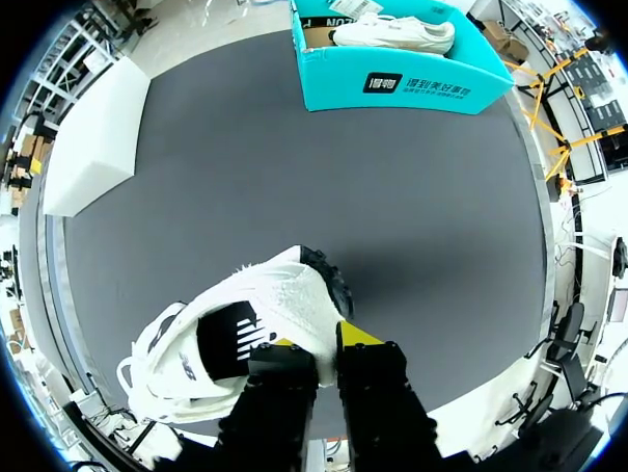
The teal box @ x=428, y=85 sits 0.272m from the camera.
The camera's distance to pixel x=474, y=345 comes out to 0.345m.
The depth of pixel x=339, y=428 is 0.344m.
The range from the camera to pixel x=263, y=211 is 0.353m.
The camera sees pixel x=417, y=370 at a depth of 0.346m.
